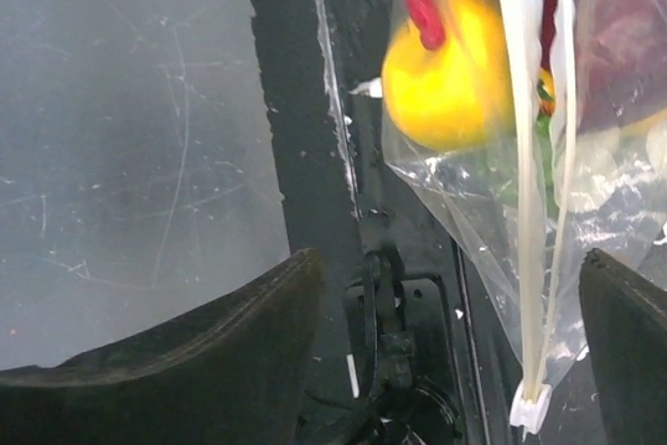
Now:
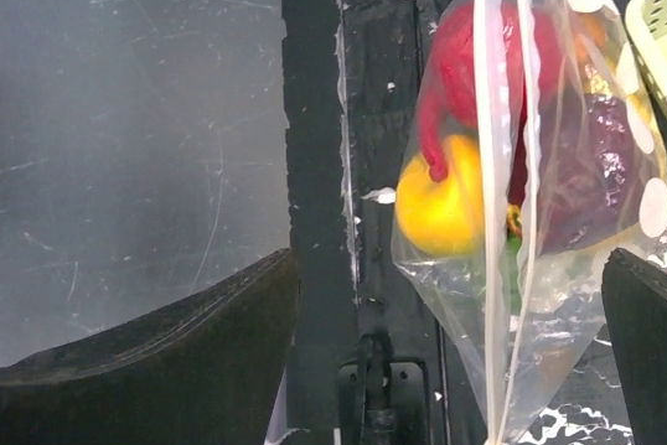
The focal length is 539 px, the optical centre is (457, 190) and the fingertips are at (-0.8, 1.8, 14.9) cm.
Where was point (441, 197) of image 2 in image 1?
[440, 70]
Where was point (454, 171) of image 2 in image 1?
[454, 33]
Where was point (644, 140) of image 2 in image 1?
out of view
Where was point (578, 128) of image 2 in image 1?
out of view
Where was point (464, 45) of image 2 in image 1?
out of view
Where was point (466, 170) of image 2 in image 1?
[471, 28]
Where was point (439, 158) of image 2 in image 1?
[432, 16]
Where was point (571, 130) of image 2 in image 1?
out of view
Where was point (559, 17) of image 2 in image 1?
out of view
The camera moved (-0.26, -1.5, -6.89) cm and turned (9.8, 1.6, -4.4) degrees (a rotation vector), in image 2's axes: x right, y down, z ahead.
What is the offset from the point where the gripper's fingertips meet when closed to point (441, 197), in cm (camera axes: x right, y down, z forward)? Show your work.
Match in image 1: (440, 70)
Lens distortion: small
Corrected for the turn = (440, 70) rotated by (-9.8, -1.6, 4.4) degrees = (431, 162)
Shift in y = 162 − 197 = -35 px
Pixels from centre = 162 − 190 = -28 px
Depth = (focal length × move down − pixels from centre × move ahead) ÷ shift = (539 × (-1.5) − (-28) × (-6.89)) ÷ (-35) = (-808.5 − 192.92) ÷ (-35) = -1001.42 ÷ (-35) = 28.6 cm
Right of the camera = (x − centre x) × depth ÷ focal length = (441 − 457) × 28.6 ÷ 539 = -0.8 cm
Down from the camera = (y − centre y) × depth ÷ focal length = (197 − 190) × 28.6 ÷ 539 = 0.4 cm
Offset = (right, down, depth) − fingertips = (-0.8, 0.4, 28.6) − (-0.8, 1.8, 14.9) = (0.0, -1.4, 13.7) cm
Would closing now pinch that exact spot? no
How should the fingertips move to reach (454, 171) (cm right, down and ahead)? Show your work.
Match in image 1: (454, 33)
Lens distortion: small
Corrected for the turn = (454, 33) rotated by (-9.8, -1.6, 4.4) degrees = (447, 129)
Shift in y = 129 − 171 = -42 px
Pixels from centre = 129 − 190 = -61 px
Depth = (focal length × move down − pixels from centre × move ahead) ÷ shift = (539 × (-1.5) − (-61) × (-6.89)) ÷ (-42) = (-808.5 − 420.29) ÷ (-42) = -1228.79 ÷ (-42) = 29.3 cm
Right of the camera = (x − centre x) × depth ÷ focal length = (454 − 457) × 29.3 ÷ 539 = -0.2 cm
Down from the camera = (y − centre y) × depth ÷ focal length = (171 − 190) × 29.3 ÷ 539 = -1.0 cm
Offset = (right, down, depth) − fingertips = (-0.2, -1.0, 29.3) − (-0.8, 1.8, 14.9) = (0.6, -2.8, 14.4) cm
Would closing now pinch that exact spot? no
